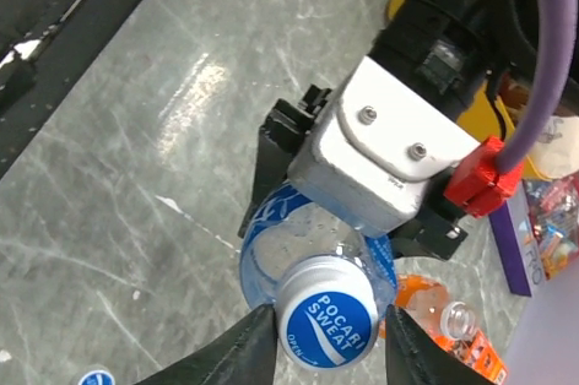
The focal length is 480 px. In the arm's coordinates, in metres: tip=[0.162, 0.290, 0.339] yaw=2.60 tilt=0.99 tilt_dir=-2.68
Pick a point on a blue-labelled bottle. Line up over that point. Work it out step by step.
Blue-labelled bottle: at (328, 277)
Spot straight below the gripper: (329, 316)
Error right in the image ≈ -0.005 m
Error up in the image ≈ 0.014 m
Image right, in the arm's axes = (cos(yaw), sin(yaw)) = (cos(2.60), sin(2.60)) = (-0.857, 0.516)
Image up, in the arm's axes = (-sin(yaw), cos(yaw)) = (-0.516, -0.857)
Move = error right * image right + error up * image up = -0.005 * (-0.857, 0.516) + 0.014 * (-0.516, -0.857) = (-0.003, -0.015) m
New position = tip + move = (0.162, 0.290) + (-0.003, -0.015) = (0.159, 0.275) m
Length of the move = sqrt((-0.003)^2 + (-0.015)^2) = 0.015 m
Lined up before moving (within 0.02 m)? 0.015 < 0.02, so yes
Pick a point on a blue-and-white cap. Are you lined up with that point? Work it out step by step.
Blue-and-white cap: at (325, 305)
Spot straight below the gripper: (329, 316)
Error right in the image ≈ -0.007 m
Error up in the image ≈ 0.006 m
Image right, in the arm's axes = (cos(yaw), sin(yaw)) = (cos(2.60), sin(2.60)) = (-0.857, 0.516)
Image up, in the arm's axes = (-sin(yaw), cos(yaw)) = (-0.516, -0.857)
Move = error right * image right + error up * image up = -0.007 * (-0.857, 0.516) + 0.006 * (-0.516, -0.857) = (0.003, -0.009) m
New position = tip + move = (0.162, 0.290) + (0.003, -0.009) = (0.165, 0.281) m
Length of the move = sqrt(0.003^2 + (-0.009)^2) = 0.009 m
Lined up (within 0.02 m)? 0.009 < 0.02, so yes
